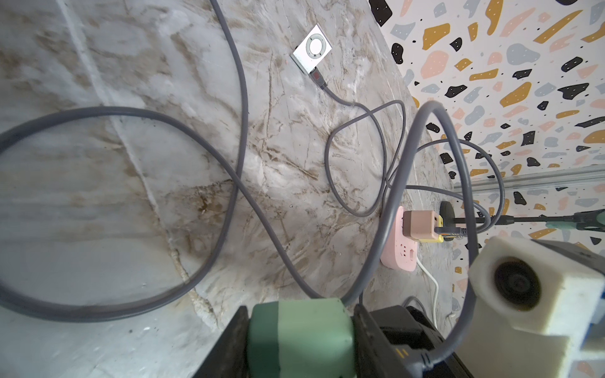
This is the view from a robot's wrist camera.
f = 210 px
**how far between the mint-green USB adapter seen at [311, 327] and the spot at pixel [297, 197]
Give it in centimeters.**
around 16.7 cm

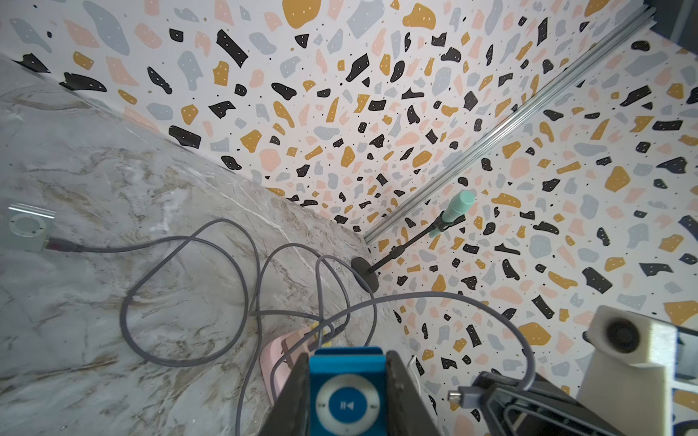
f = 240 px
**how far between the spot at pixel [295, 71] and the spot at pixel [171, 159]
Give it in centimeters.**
around 28.3 cm

